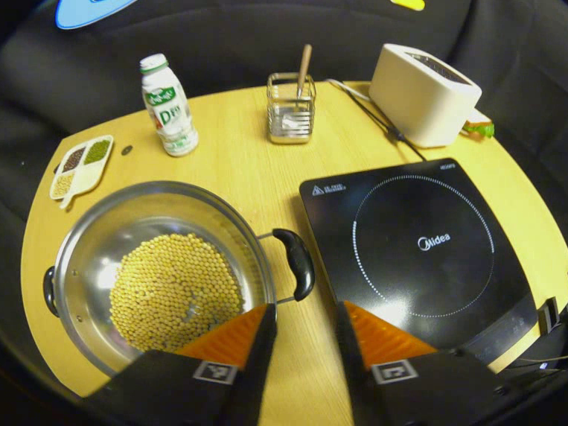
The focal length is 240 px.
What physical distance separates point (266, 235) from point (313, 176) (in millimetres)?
126

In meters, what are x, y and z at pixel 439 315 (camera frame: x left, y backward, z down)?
(-0.158, -0.188, 0.125)

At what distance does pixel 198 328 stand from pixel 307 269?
15.3cm

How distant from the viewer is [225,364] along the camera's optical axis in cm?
7.6

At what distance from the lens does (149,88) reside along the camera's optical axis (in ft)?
0.82

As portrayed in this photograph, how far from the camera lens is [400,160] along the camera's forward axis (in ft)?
1.20

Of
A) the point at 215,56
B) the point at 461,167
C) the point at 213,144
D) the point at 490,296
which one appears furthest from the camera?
the point at 215,56

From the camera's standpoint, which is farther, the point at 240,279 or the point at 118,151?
the point at 118,151

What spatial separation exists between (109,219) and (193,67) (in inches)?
18.78

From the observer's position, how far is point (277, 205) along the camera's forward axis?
0.33 metres

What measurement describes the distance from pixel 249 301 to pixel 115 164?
387mm

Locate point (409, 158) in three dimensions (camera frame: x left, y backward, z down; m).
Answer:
(-0.218, -0.365, -0.107)

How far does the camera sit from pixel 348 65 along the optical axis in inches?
21.17

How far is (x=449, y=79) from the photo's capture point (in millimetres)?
292

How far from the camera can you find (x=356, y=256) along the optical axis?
0.754 feet

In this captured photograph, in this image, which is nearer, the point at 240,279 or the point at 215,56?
the point at 240,279

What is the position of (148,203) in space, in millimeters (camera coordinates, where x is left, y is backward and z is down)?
(171, -266, -11)

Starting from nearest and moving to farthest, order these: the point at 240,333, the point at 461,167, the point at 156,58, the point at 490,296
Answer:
the point at 240,333 → the point at 490,296 → the point at 156,58 → the point at 461,167

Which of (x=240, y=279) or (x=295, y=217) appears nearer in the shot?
(x=240, y=279)

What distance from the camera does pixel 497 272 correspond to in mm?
200

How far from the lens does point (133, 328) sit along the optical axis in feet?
0.72

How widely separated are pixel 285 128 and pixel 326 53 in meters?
0.37

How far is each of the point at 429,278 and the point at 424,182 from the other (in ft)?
0.47
